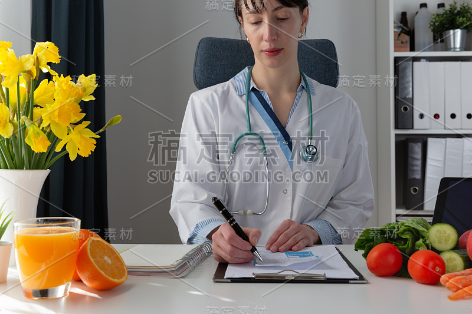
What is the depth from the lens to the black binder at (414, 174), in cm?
199.7
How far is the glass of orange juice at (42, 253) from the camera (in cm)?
61.1
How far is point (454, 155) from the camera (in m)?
1.963
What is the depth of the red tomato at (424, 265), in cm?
66.4
